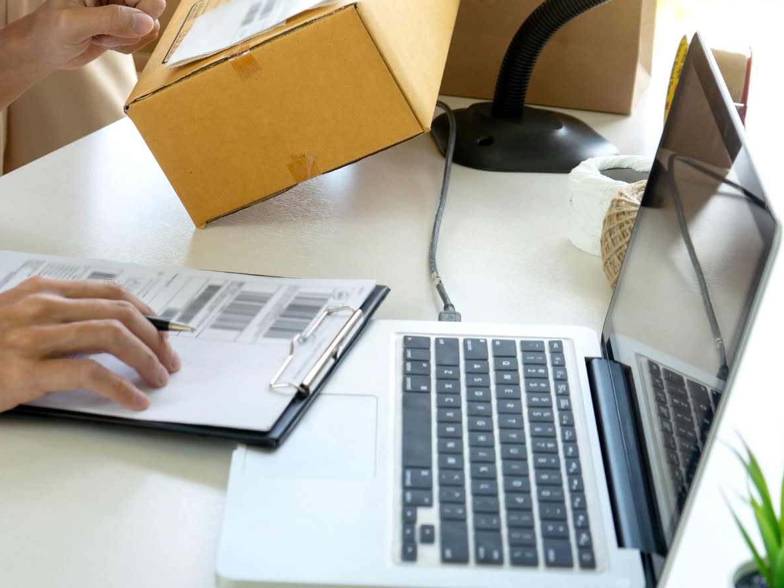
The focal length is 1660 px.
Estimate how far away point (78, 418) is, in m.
1.007
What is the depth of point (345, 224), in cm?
130.2
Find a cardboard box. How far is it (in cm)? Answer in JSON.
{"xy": [307, 63], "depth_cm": 119.8}
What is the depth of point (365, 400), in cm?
101.9
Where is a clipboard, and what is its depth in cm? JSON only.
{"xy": [203, 430], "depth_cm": 98.3}
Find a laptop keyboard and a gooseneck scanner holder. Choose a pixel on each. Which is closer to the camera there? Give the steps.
Laptop keyboard: pixel (492, 453), depth ≈ 95.2 cm
Gooseneck scanner holder: pixel (549, 129), depth ≈ 144.3 cm
Depths: 95.2 < 144.3
Closer to the camera: laptop keyboard
